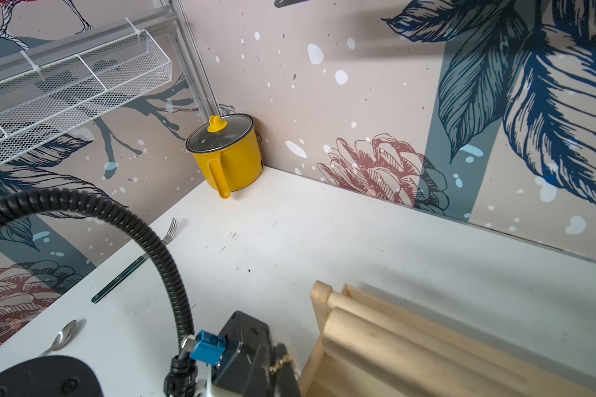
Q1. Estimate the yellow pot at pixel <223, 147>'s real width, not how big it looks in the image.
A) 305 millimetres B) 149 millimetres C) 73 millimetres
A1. B

